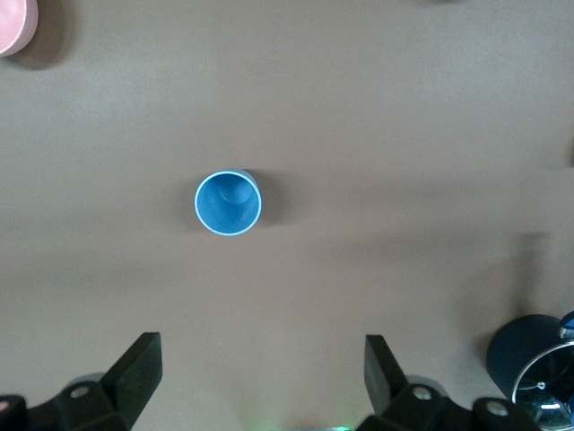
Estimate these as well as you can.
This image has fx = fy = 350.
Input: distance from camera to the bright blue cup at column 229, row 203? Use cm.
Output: Maybe 51.2 centimeters.
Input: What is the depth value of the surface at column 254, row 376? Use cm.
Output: About 60.3 centimeters from the camera.
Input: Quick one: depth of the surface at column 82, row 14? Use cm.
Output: Around 44.5 centimeters.
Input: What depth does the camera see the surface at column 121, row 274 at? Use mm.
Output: 545 millimeters or so.
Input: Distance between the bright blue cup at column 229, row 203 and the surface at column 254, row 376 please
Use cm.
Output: I get 31.3 centimeters.
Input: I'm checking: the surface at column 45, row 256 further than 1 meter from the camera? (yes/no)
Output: No
